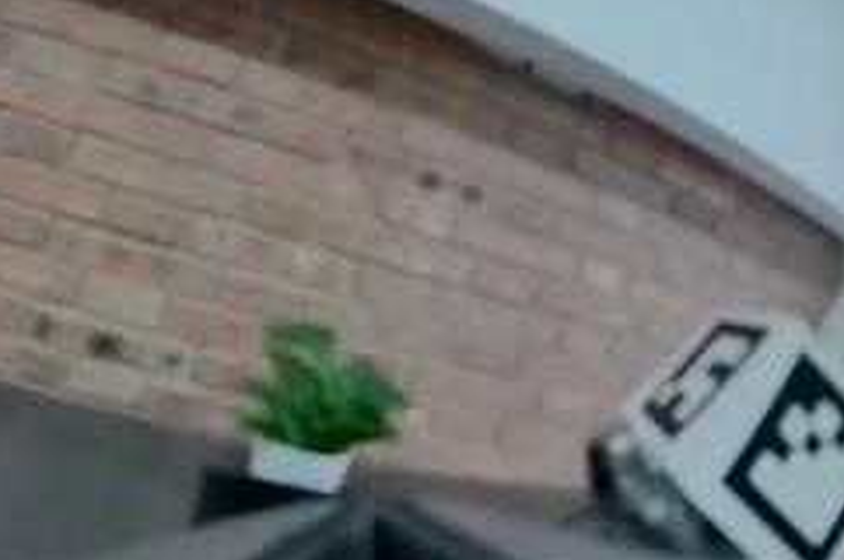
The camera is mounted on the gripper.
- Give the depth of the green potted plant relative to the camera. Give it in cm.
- Approximately 49.7 cm.
